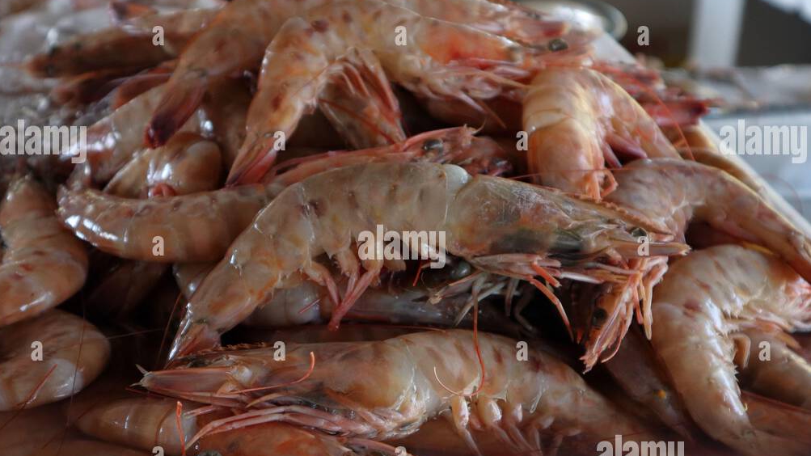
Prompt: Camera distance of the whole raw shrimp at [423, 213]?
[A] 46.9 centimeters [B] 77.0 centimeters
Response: [A]

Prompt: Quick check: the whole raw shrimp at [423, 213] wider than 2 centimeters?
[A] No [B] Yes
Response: [B]

